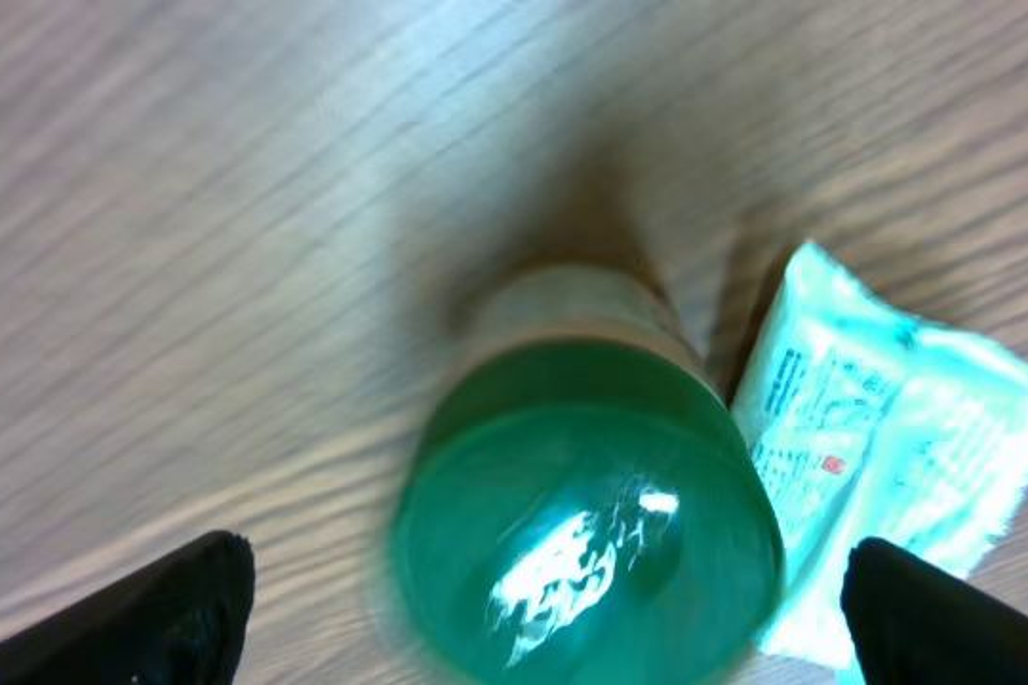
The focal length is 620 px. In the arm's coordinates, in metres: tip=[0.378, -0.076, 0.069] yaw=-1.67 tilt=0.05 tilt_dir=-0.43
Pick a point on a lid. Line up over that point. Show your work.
Lid: pixel (589, 545)
Where the gripper would land: (551, 566)
Gap right in the picture ≈ 0.005 m
Gap up in the picture ≈ 0.009 m
Picture right, in the arm's axes = (cos(yaw), sin(yaw)) = (cos(-1.67), sin(-1.67)) = (-0.099, -0.995)
Picture up, in the arm's axes = (-sin(yaw), cos(yaw)) = (0.995, -0.099)
Move = gap right × picture right + gap up × picture up = 0.005 × (-0.099, -0.995) + 0.009 × (0.995, -0.099) = (0.008, -0.006) m
Target = tip + move = (0.378, -0.076) + (0.008, -0.006) = (0.386, -0.082) m
Distance to move = √(0.008² + (-0.006)²) = 0.010 m
Lined up before the move (within 0.02 m)? 0.010 < 0.02, so yes
